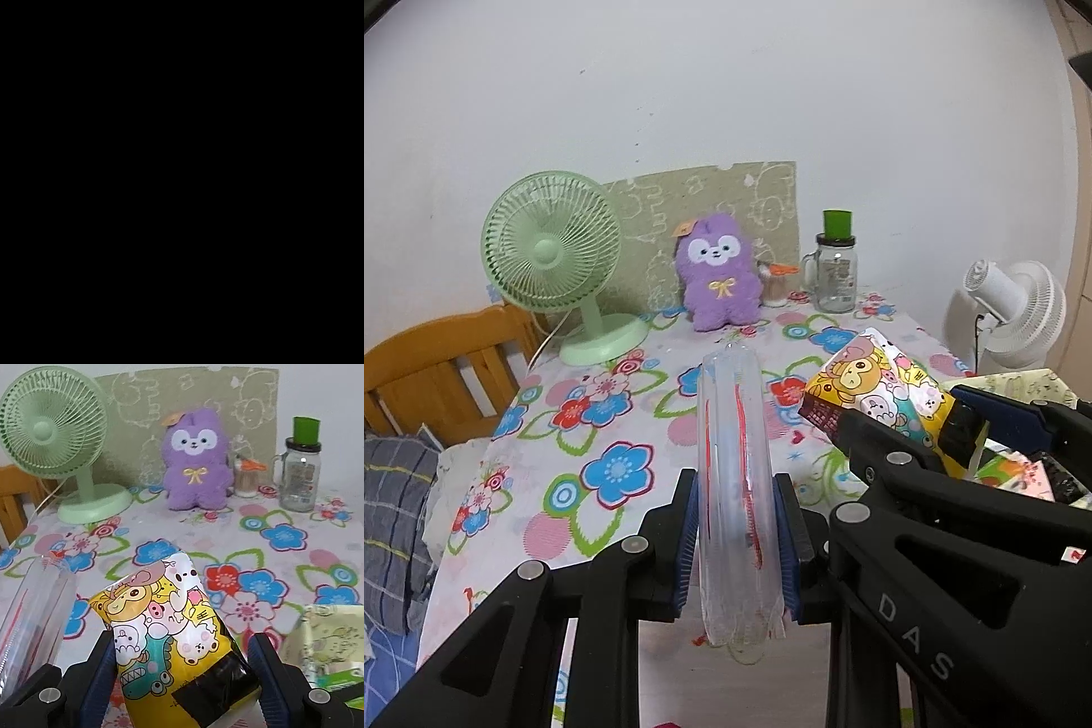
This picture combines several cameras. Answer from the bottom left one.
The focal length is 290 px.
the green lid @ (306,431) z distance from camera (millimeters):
467
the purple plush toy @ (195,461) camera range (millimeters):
546
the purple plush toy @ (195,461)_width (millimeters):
125
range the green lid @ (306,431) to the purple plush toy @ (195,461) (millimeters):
220
